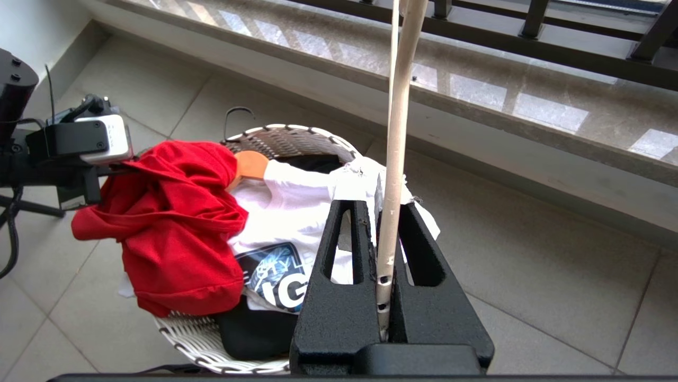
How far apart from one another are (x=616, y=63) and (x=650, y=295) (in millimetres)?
421

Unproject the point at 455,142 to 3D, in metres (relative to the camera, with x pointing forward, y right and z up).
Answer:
(0.651, 0.216, 0.093)

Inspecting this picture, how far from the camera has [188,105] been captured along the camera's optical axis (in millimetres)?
1057

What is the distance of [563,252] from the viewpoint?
0.642 m

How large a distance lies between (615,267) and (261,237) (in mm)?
622

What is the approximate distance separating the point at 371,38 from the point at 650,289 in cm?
64.5

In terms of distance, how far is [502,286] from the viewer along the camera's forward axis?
65.8cm

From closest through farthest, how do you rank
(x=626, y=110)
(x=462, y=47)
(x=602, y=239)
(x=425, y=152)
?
(x=626, y=110) < (x=462, y=47) < (x=602, y=239) < (x=425, y=152)

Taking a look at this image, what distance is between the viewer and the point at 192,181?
433mm

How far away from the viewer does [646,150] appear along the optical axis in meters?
0.417

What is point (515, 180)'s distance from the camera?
2.184 ft

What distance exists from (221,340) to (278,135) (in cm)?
29.9

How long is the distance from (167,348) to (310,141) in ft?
2.156

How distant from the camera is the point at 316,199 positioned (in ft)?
1.494

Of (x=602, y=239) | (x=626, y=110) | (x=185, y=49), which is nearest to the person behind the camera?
(x=626, y=110)

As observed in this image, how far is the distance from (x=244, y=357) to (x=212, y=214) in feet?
0.616

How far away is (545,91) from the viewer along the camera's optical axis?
0.476m

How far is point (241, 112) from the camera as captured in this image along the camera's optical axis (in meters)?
0.989

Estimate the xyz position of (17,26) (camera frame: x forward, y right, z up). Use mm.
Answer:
(1087, -1028, 523)

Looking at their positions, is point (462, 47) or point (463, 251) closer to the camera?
point (462, 47)

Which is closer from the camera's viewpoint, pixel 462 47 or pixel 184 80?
pixel 462 47

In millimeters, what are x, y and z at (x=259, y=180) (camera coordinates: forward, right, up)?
(492, -116, 16)

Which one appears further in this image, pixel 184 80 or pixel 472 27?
pixel 184 80
